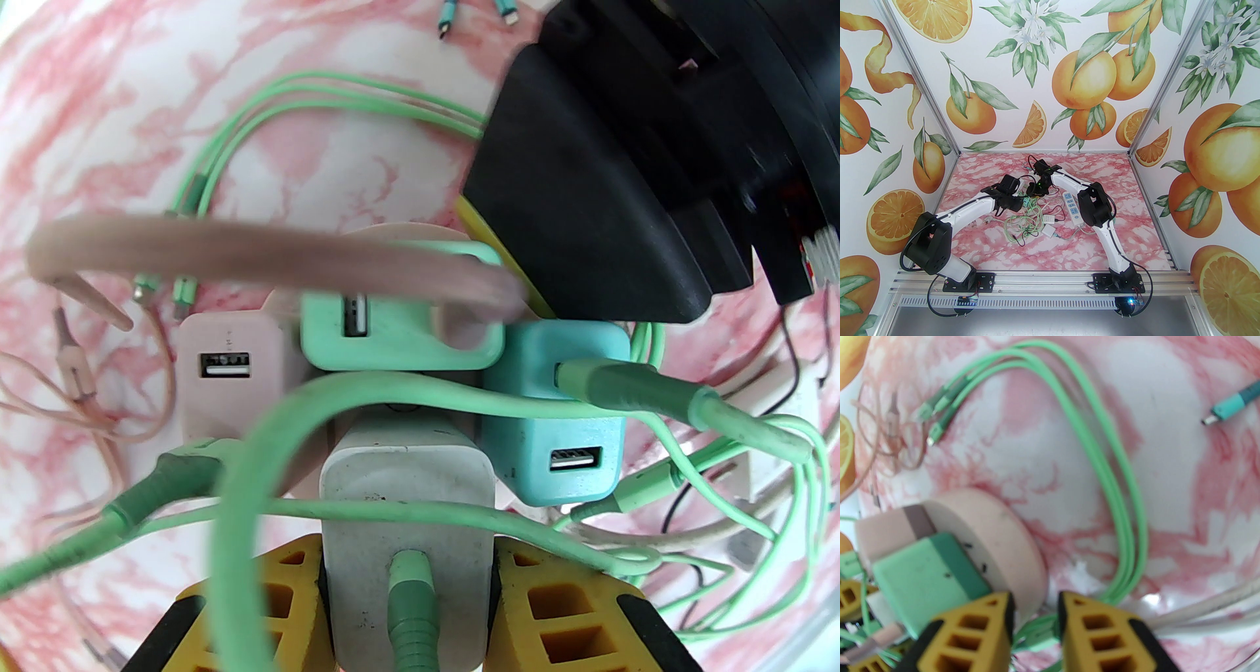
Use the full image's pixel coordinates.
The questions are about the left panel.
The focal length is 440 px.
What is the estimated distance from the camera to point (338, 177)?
16.0 cm

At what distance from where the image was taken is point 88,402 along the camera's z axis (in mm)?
160

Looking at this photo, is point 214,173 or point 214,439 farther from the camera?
point 214,173

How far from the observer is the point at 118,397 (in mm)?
160

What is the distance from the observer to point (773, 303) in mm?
160

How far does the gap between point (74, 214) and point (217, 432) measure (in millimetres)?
169

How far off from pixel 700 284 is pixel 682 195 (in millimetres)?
18

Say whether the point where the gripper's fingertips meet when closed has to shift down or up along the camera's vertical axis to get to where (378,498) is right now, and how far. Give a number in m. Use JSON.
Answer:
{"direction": "up", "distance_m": 0.019}

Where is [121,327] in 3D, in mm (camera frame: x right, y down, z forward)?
(-122, -5, 158)

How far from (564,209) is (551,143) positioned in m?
0.014

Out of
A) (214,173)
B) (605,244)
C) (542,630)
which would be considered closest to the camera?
(542,630)

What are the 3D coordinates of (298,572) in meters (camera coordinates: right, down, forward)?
(-0.020, 0.044, 0.072)

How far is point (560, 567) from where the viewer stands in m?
0.072

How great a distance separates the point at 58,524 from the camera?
0.160 m

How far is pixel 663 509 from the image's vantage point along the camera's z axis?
0.160m

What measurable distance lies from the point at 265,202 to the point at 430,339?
0.371 ft

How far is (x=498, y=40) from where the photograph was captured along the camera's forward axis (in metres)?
0.160

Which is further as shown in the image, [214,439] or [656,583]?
[656,583]

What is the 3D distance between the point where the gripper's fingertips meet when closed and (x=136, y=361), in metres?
0.134

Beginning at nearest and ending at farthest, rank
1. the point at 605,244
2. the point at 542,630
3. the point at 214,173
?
1. the point at 542,630
2. the point at 605,244
3. the point at 214,173

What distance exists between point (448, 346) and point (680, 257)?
0.155 feet

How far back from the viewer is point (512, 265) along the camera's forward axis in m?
0.098

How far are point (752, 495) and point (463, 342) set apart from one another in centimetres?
17.1

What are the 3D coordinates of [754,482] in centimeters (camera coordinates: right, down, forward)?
(15.3, 6.4, 13.9)

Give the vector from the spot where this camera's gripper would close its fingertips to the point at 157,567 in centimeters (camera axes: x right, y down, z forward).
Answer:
(-11.3, 6.2, 6.9)

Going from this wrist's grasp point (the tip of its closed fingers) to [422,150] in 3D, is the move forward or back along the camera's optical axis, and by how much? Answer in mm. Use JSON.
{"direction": "forward", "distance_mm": 68}

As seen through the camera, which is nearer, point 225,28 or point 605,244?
point 605,244
